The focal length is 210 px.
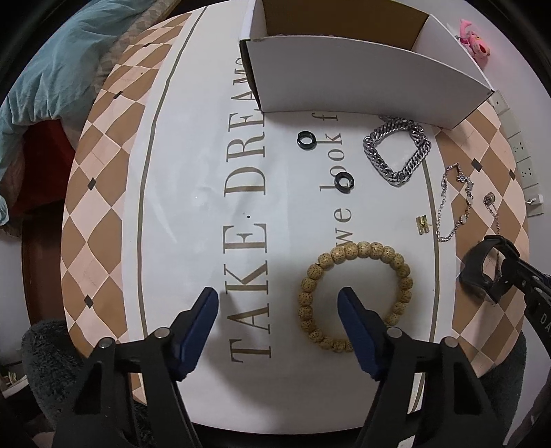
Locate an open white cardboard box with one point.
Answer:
(362, 83)

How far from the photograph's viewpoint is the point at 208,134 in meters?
0.14

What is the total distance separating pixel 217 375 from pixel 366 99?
0.733 ft

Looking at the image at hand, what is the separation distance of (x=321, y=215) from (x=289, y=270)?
39mm

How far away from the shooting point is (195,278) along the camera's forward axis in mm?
132

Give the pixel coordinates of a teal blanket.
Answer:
(59, 62)

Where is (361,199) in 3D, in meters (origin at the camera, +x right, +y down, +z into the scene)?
(0.055, -0.023, 0.129)

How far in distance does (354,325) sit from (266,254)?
67 mm

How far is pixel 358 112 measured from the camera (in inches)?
5.27

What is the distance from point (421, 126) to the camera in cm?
12.9

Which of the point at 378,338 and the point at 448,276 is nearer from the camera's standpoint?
the point at 378,338

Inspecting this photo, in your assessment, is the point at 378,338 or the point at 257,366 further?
the point at 257,366

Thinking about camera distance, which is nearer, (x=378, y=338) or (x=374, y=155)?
(x=378, y=338)

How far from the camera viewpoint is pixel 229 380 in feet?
0.40

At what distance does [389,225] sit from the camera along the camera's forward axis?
0.13m

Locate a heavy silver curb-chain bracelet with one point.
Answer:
(396, 152)

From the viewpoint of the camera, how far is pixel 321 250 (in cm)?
12.8

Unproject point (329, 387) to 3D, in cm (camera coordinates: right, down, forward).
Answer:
(3.8, 10.8, 11.8)

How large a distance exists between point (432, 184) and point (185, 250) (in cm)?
18.7

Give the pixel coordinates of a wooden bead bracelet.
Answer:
[364,249]

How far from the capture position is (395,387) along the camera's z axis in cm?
4.4
